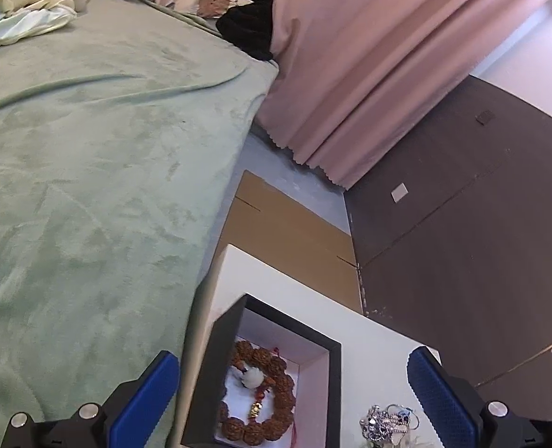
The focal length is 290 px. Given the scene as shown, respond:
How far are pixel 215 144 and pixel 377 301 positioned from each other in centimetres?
96.4

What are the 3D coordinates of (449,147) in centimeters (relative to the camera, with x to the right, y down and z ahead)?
(82.5, -40.4, 119.2)

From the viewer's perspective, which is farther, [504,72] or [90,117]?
[504,72]

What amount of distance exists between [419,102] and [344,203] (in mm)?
798

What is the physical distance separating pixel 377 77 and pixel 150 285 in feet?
4.844

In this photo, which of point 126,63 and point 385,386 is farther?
point 126,63

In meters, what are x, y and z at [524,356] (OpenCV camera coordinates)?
(0.666, 0.325, 0.493)

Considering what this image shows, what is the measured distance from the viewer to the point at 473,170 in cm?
99.8

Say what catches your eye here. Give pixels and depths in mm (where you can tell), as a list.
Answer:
- black box (331, 415): 189 mm
- green bed (59, 180): 237 mm
- big brown bead bracelet (262, 392)

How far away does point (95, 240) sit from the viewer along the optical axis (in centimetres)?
22.6

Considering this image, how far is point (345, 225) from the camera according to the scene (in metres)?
1.611

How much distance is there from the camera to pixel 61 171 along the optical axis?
9.62 inches

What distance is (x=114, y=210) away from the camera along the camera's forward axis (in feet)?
0.856

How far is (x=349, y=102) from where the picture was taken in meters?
1.400

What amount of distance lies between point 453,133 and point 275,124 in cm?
96.7

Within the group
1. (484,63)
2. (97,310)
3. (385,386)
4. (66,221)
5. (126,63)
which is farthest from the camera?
(484,63)

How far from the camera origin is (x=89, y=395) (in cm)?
14.3

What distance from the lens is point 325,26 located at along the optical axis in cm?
119.6
